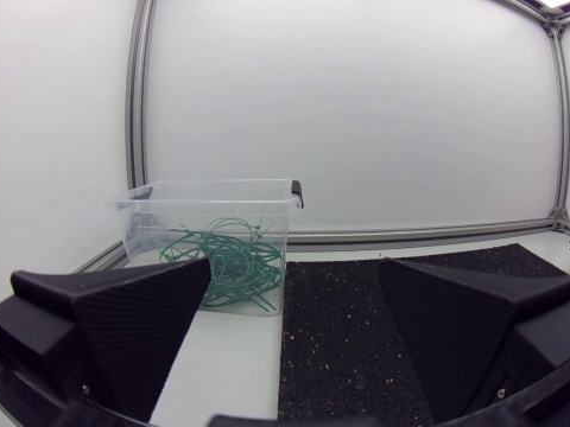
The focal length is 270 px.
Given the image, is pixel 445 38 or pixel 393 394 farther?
pixel 445 38

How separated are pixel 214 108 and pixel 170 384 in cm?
54.9

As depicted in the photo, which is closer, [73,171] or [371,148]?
[73,171]

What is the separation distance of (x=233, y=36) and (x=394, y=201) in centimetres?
55.8

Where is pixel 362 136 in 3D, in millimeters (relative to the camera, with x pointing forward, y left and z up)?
(581, -178, 174)

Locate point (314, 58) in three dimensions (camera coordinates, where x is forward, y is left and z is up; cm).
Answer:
(53.4, -6.4, 34.9)

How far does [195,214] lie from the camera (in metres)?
0.317

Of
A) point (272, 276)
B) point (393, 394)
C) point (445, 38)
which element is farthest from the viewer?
point (445, 38)

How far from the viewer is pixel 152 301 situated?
0.216 ft

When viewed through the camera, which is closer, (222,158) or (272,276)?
(272,276)

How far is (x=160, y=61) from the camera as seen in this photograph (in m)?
0.540

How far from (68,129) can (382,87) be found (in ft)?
2.212

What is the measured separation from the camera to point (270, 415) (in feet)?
0.665

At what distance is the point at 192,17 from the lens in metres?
0.507

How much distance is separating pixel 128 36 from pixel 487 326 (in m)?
0.777

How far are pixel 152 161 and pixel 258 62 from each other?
353 mm

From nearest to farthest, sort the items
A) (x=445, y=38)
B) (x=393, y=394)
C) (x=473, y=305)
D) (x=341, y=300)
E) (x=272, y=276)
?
(x=473, y=305)
(x=393, y=394)
(x=272, y=276)
(x=341, y=300)
(x=445, y=38)

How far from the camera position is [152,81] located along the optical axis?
0.554 m

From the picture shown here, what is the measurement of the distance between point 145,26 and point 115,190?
0.418m

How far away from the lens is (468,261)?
0.466 meters

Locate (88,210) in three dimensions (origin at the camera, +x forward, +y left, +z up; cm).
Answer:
(44.4, 40.0, -0.2)

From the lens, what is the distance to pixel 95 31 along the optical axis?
1.180 feet

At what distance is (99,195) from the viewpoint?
0.478 metres
